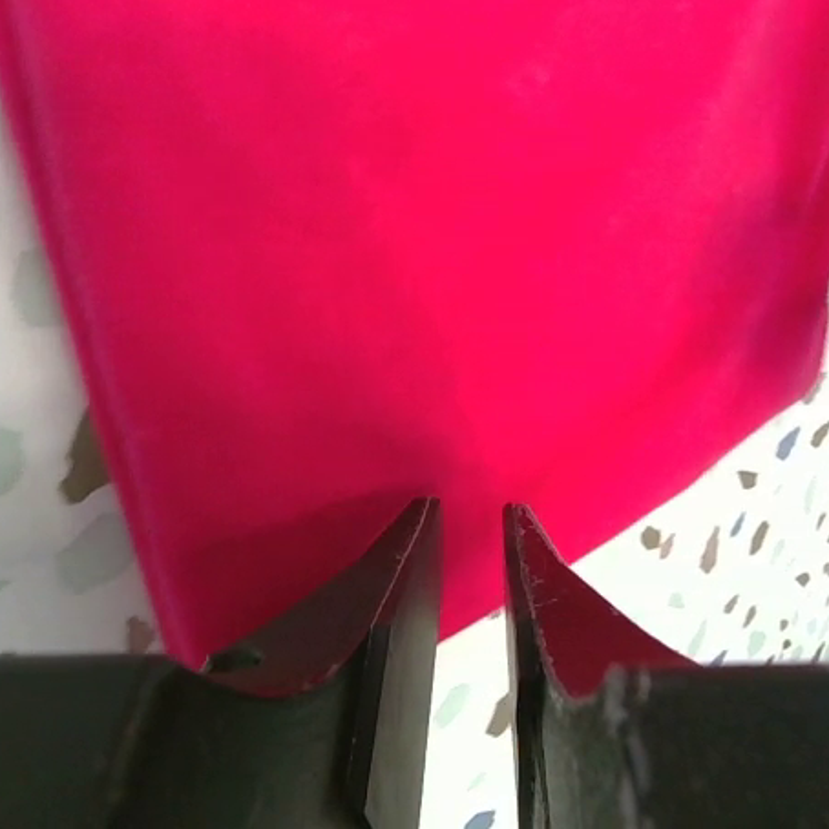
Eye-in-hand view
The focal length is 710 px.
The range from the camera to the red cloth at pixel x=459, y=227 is 14.8 cm.
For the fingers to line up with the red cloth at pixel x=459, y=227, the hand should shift 0.2 cm left.
